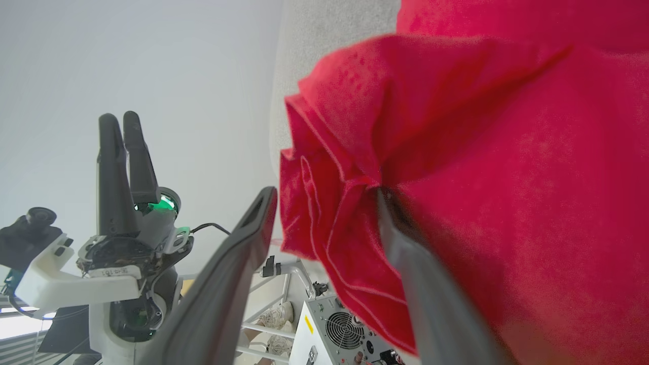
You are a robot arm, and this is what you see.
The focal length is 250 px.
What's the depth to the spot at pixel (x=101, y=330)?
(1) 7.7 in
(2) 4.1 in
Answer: (1) 7.7 in
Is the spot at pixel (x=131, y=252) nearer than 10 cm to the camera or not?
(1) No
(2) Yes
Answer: (1) No
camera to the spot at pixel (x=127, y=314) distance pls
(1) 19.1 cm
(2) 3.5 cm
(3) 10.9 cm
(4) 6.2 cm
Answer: (1) 19.1 cm
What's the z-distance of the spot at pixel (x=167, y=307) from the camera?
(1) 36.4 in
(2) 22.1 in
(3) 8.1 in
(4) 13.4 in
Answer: (3) 8.1 in
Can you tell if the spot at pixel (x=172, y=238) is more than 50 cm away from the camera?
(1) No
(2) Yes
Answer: (1) No
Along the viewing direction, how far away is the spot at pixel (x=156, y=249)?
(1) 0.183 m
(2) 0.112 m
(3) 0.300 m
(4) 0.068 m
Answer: (1) 0.183 m
